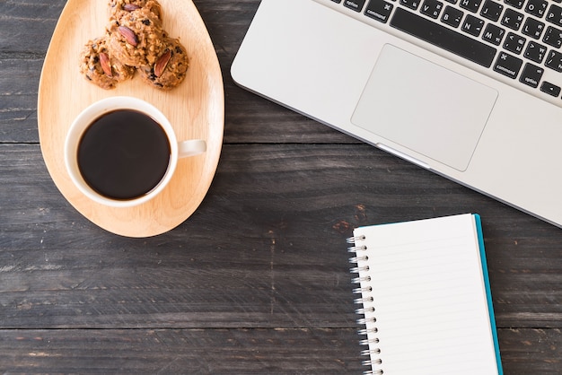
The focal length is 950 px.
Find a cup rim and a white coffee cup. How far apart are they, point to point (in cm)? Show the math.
Cup rim: pixel (87, 122), depth ~ 75.9 cm
White coffee cup: pixel (124, 152), depth ~ 77.1 cm
Gap in the image plane ~ 3.6 cm
Depth gap = 77.1 - 75.9 = 1.2 cm
Distance = sqrt(gap in the image plane**2 + depth gap**2) = sqrt(3.6**2 + 1.2**2) = 3.8 cm
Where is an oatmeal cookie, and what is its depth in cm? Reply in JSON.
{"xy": [136, 38], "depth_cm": 75.9}
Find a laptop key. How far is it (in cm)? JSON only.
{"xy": [443, 38], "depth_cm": 79.6}
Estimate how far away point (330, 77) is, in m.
0.80
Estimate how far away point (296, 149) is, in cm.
83.2
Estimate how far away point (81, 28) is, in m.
0.80
